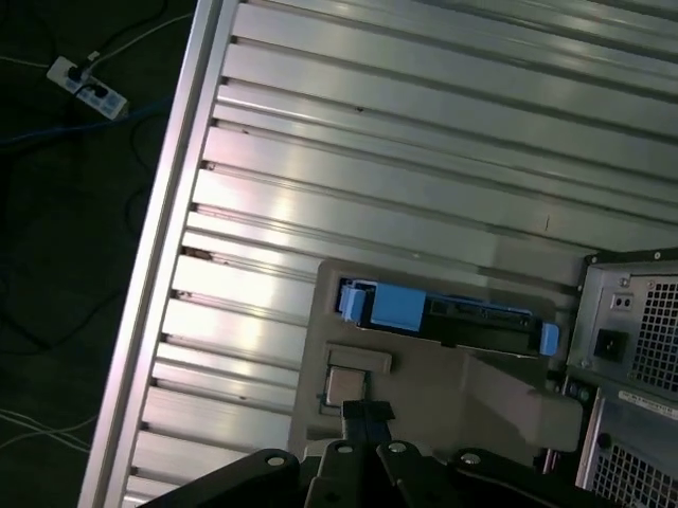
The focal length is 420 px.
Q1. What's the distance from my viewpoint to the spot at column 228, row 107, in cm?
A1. Approximately 38.4 centimeters.

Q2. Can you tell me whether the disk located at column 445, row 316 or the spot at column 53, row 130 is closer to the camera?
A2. The disk located at column 445, row 316 is closer to the camera.

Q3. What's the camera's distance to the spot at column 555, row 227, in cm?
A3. Around 38.6 centimeters.

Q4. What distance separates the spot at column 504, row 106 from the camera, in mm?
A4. I'd estimate 391 millimeters.

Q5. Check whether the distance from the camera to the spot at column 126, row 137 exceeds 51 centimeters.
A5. yes

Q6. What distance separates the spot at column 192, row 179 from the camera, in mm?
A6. 379 millimeters or so.

